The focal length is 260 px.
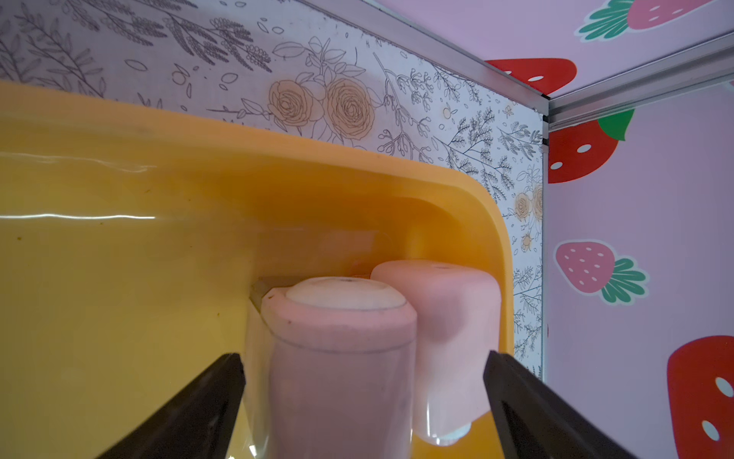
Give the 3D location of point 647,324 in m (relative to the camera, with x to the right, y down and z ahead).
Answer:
(0.326, 0.107, 0.295)

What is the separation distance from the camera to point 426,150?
8.49 inches

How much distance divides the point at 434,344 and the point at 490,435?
9.4 centimetres

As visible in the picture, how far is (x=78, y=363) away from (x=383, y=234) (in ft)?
0.54

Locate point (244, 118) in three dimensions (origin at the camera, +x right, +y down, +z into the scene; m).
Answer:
(-0.066, -0.056, 0.146)

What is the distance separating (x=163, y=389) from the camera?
0.410 feet

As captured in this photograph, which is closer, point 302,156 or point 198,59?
point 302,156

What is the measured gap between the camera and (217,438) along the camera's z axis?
3.27 inches

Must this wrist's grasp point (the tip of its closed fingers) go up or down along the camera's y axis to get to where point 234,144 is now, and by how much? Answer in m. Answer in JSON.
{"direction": "up", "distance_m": 0.073}

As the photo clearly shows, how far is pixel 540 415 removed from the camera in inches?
2.80

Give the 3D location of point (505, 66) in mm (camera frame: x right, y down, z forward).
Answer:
(161, -167, 290)

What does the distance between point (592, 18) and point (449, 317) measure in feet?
0.95

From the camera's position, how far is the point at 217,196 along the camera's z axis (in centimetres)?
12.9

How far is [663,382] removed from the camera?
0.927 ft

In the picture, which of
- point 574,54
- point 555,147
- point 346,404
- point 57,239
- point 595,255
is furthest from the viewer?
point 555,147

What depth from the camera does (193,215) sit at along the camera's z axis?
0.13 metres

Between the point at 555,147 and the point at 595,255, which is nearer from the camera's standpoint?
the point at 595,255

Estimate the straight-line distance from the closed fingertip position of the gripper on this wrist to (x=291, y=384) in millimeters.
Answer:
27

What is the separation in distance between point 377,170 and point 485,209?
0.229 feet

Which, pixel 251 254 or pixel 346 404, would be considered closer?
pixel 346 404

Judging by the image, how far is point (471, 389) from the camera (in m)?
0.12

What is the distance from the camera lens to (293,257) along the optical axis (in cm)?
15.5

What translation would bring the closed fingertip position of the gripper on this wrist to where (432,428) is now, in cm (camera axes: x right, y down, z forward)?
(2.9, 3.0, 1.5)

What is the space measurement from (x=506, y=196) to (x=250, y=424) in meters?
0.28

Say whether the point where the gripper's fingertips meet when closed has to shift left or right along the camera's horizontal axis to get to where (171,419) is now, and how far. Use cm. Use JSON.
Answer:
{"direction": "left", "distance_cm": 4.9}

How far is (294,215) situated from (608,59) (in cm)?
36.9

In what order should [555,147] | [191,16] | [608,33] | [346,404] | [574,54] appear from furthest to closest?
[555,147]
[574,54]
[608,33]
[191,16]
[346,404]
